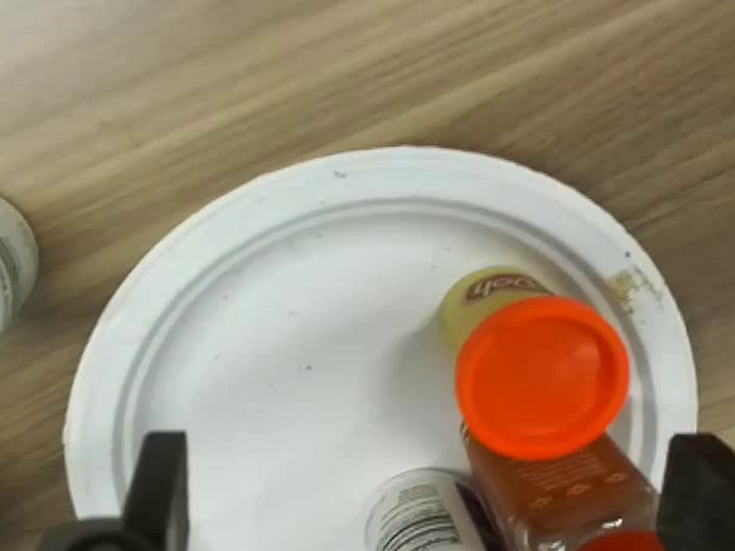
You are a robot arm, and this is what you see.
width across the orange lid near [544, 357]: 5.0 cm
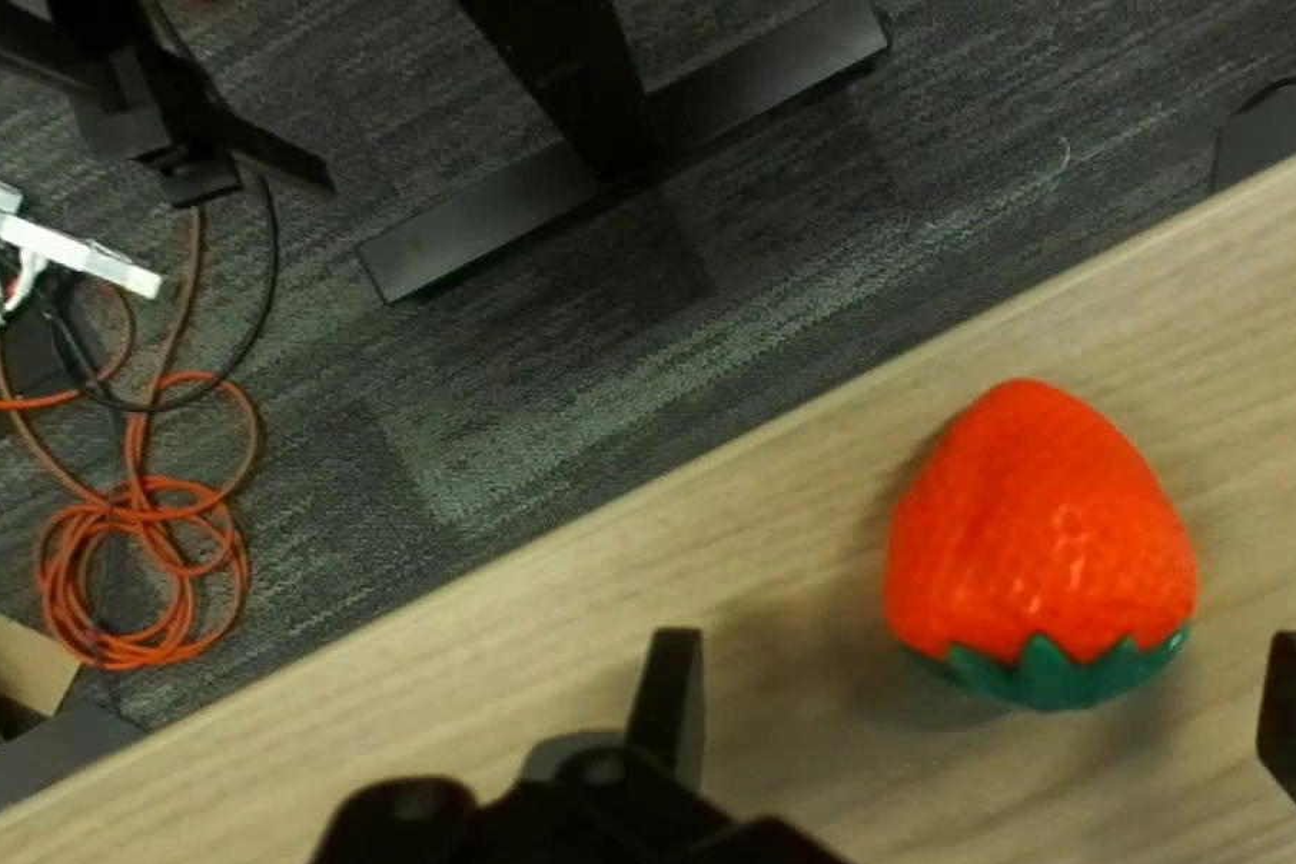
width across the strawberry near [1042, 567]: 4.7 cm
